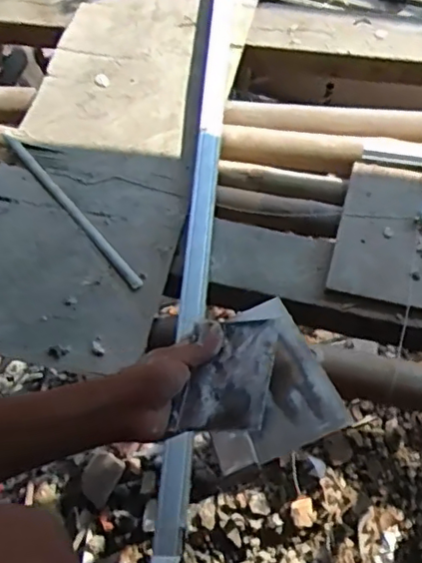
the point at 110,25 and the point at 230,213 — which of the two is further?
the point at 110,25

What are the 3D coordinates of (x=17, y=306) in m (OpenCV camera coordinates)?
(-0.293, 0.040, 0.935)

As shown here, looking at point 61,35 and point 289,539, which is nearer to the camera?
point 61,35

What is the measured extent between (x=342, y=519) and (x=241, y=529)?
0.364 metres

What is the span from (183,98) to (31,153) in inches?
11.14

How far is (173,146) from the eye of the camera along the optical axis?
106.9 centimetres

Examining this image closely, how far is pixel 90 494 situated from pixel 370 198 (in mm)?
1902

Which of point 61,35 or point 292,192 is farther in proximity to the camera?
point 61,35

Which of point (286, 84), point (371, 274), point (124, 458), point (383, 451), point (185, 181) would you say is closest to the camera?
point (371, 274)

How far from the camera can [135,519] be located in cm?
234.2

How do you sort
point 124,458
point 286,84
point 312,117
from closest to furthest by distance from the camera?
point 312,117 < point 286,84 < point 124,458

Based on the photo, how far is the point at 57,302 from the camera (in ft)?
3.031

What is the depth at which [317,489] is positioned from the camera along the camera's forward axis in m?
2.028

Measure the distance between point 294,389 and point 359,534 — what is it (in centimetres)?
173.8

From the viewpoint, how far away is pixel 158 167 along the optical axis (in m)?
1.036

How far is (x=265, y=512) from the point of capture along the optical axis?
2088 millimetres

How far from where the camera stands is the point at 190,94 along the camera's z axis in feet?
3.601

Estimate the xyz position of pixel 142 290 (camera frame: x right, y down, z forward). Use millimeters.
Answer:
(-102, 15, 909)

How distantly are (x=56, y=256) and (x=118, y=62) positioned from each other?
17.62 inches

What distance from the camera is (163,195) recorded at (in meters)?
0.994

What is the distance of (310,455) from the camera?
6.582ft

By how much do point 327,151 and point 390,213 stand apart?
0.187m

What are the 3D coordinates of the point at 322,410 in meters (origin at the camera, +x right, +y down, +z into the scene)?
(0.094, 0.109, 0.502)
